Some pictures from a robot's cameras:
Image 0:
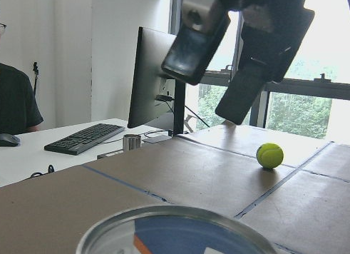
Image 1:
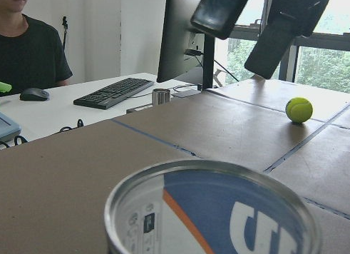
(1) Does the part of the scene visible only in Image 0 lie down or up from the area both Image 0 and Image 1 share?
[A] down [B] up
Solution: B
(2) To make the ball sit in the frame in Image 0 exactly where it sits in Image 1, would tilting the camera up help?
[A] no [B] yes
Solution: A
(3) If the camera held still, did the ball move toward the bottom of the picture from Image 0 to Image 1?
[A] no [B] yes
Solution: A
